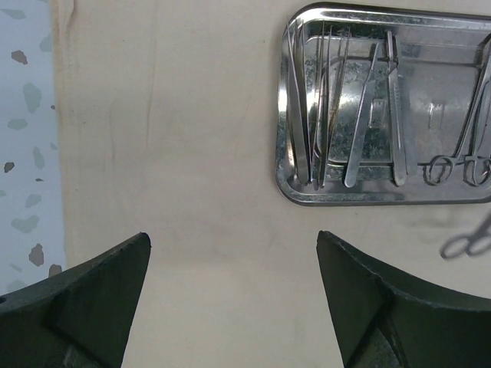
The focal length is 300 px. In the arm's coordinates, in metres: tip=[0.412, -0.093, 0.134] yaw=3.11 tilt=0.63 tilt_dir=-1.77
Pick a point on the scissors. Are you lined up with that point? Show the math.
Scissors: at (472, 161)
Going straight down, the gripper lands at: (222, 184)
Gap right in the image ≈ 0.244 m
Gap up in the image ≈ 0.020 m
Image right, in the arm's axes = (cos(yaw), sin(yaw)) = (cos(3.11), sin(3.11)) = (-1.000, 0.032)
Image up, in the arm's axes = (-sin(yaw), cos(yaw)) = (-0.032, -1.000)
Move = gap right * image right + gap up * image up = 0.244 * (-1.000, 0.032) + 0.020 * (-0.032, -1.000) = (-0.245, -0.012) m
Goal = tip + move = (0.412, -0.093) + (-0.245, -0.012) = (0.167, -0.105) m
Distance to move = sqrt((-0.245)^2 + (-0.012)^2) = 0.245 m
Lined up (within 0.02 m)? 0.245 >= 0.02, so no
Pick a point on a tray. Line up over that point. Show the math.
Tray: at (440, 46)
Going straight down, the gripper lands at: (222, 184)
Gap right in the image ≈ 0.191 m
Gap up in the image ≈ 0.121 m
Image right, in the arm's axes = (cos(yaw), sin(yaw)) = (cos(3.11), sin(3.11)) = (-1.000, 0.032)
Image up, in the arm's axes = (-sin(yaw), cos(yaw)) = (-0.032, -1.000)
Move = gap right * image right + gap up * image up = 0.191 * (-1.000, 0.032) + 0.121 * (-0.032, -1.000) = (-0.195, -0.115) m
Goal = tip + move = (0.412, -0.093) + (-0.195, -0.115) = (0.217, -0.208) m
Distance to move = sqrt((-0.195)^2 + (-0.115)^2) = 0.226 m
Lined up already (within 0.02 m)? 0.226 >= 0.02, so no
